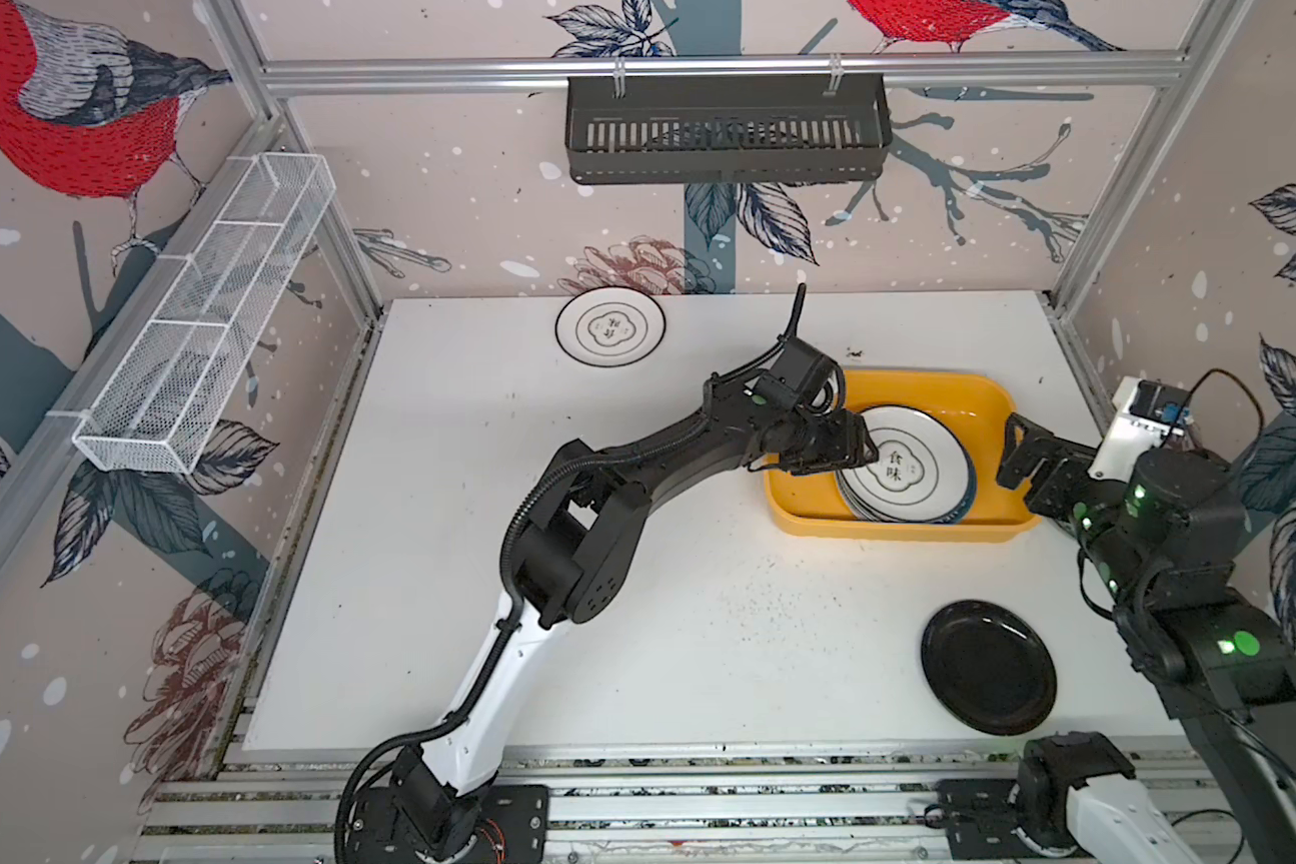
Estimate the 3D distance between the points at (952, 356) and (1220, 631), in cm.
71.0
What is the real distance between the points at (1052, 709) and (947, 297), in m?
0.660
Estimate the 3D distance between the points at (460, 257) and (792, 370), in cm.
66.5
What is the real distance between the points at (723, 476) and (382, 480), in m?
0.551
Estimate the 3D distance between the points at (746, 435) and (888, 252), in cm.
62.8
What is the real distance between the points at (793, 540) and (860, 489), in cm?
11.0
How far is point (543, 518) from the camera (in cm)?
59.7
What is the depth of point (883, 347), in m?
1.167
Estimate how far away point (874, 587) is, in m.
0.916
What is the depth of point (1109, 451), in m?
0.604
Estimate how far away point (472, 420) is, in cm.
107.7
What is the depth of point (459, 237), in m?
1.172
